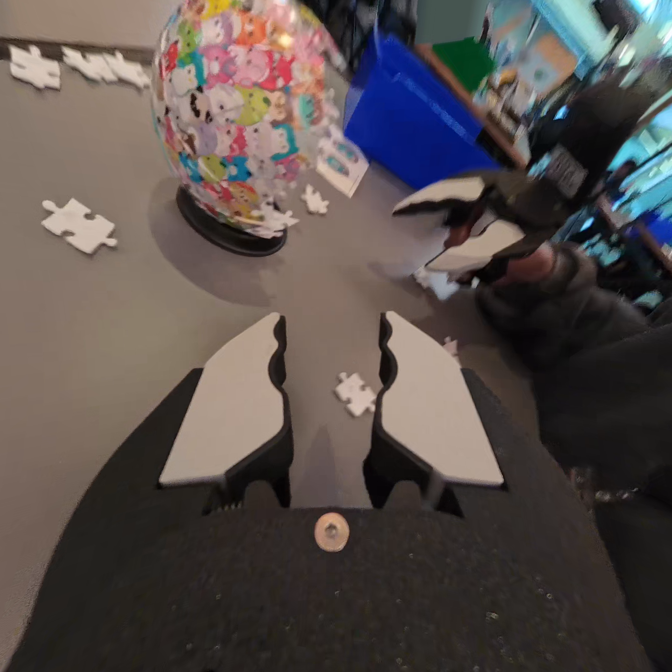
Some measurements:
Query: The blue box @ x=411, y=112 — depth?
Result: 39.8 centimetres
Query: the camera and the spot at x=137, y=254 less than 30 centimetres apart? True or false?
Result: true
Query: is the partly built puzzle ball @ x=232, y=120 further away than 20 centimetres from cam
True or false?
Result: false
